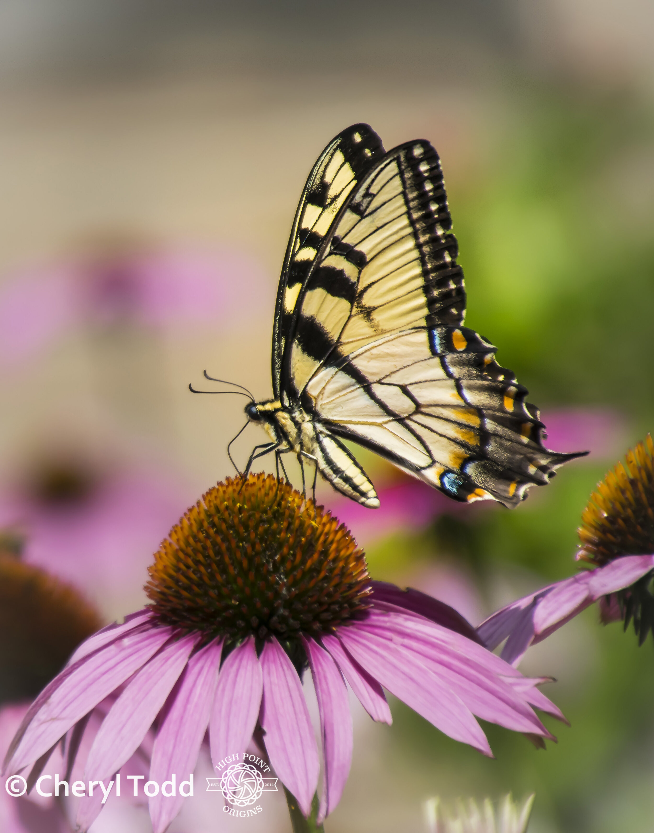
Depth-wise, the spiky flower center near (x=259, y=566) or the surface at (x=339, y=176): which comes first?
spiky flower center near (x=259, y=566)

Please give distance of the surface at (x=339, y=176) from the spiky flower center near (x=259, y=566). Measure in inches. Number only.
3.2

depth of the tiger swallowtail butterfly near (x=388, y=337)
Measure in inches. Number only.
9.1

